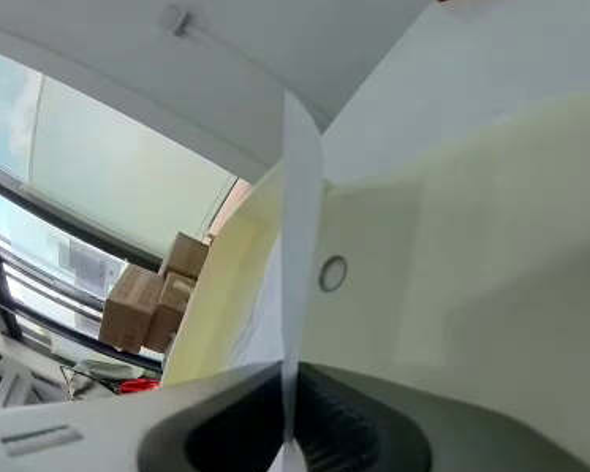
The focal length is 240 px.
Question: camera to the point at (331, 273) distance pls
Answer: 179 millimeters

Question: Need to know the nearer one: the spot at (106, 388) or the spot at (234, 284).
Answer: the spot at (234, 284)

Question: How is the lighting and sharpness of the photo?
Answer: Bright daylight comes through the windows on the left, and the picture is somewhat soft and blurry.

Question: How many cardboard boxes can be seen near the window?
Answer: Three cardboard boxes can be seen.

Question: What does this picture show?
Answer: A tilted wrist-camera view shows a dark gripper holding a thin white sheet in front of a pale yellow surface with a round ring-like mark, with cardboard boxes by a window in the background.

